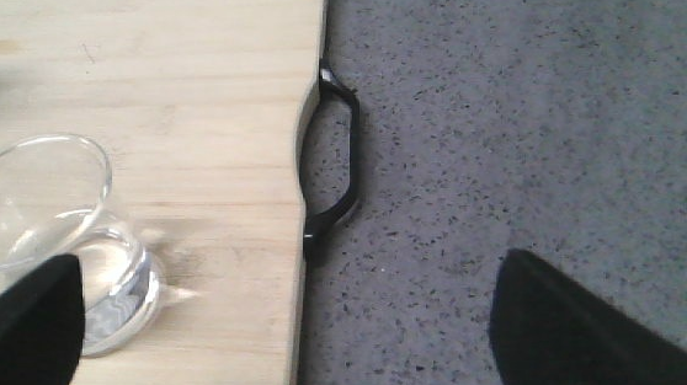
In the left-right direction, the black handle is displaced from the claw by 1.0 centimetres to the right.
